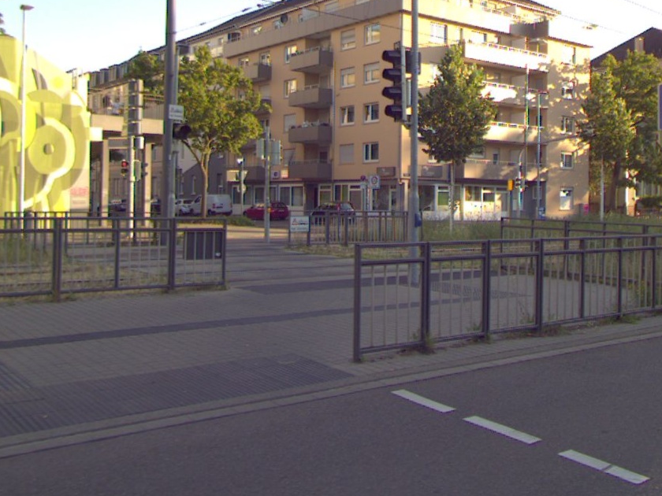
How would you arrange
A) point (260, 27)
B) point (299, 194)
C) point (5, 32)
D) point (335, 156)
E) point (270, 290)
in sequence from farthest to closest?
point (260, 27), point (299, 194), point (335, 156), point (5, 32), point (270, 290)

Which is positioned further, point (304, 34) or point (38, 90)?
point (304, 34)

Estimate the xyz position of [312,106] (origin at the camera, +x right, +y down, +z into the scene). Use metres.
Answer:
(-1.45, -11.12, 62.63)

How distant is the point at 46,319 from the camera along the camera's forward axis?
795cm

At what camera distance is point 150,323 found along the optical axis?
7.77m

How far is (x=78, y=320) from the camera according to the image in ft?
25.8

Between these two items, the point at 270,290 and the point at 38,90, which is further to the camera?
the point at 38,90

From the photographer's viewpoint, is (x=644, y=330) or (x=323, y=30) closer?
(x=644, y=330)

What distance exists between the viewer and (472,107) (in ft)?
83.8

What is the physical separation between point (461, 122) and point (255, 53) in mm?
44417

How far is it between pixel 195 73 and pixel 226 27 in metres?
33.5

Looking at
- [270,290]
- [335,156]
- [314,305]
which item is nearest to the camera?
[314,305]

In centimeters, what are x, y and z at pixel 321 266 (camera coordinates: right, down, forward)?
(-16, 31, 1427)

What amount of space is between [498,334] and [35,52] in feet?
108

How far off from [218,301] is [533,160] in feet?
148

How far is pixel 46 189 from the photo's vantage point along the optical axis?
3619 centimetres

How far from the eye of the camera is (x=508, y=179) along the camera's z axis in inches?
1958

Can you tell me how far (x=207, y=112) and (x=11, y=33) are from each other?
10.1m

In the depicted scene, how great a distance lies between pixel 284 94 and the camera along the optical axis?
64027 mm

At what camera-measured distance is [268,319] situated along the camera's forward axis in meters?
8.13

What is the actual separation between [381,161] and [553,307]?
149 feet

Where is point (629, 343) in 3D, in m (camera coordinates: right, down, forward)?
(2.89, 0.88, 7.46)

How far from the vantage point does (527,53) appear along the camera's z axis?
58245 millimetres
